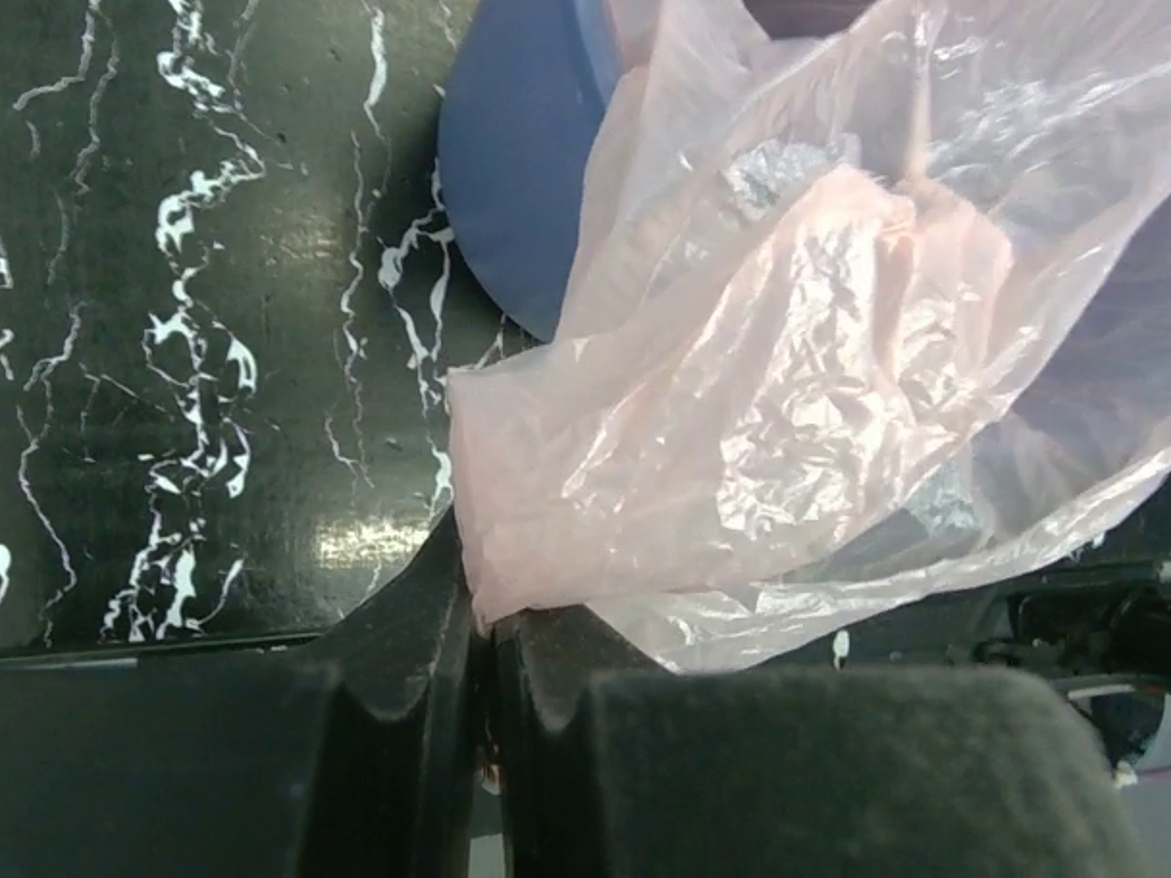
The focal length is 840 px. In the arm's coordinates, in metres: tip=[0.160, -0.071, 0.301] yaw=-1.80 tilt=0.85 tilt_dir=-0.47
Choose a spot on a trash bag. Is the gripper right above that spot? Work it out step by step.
Trash bag: pixel (950, 280)
Going straight down, the gripper lands at: (340, 428)
Offset right in the picture ≈ 0.070 m
Offset up in the picture ≈ 0.042 m
Picture right, in the arm's axes = (cos(yaw), sin(yaw)) = (cos(-1.80), sin(-1.80)) = (-0.227, -0.974)
Picture up, in the arm's axes = (-sin(yaw), cos(yaw)) = (0.974, -0.227)
Move = offset right × picture right + offset up × picture up = 0.070 × (-0.227, -0.974) + 0.042 × (0.974, -0.227) = (0.025, -0.078) m
Goal = tip + move = (0.160, -0.071) + (0.025, -0.078) = (0.185, -0.149) m
Distance to move = √(0.025² + (-0.078)²) = 0.082 m
Lined up (within 0.02 m)? 0.082 ≥ 0.02, so no
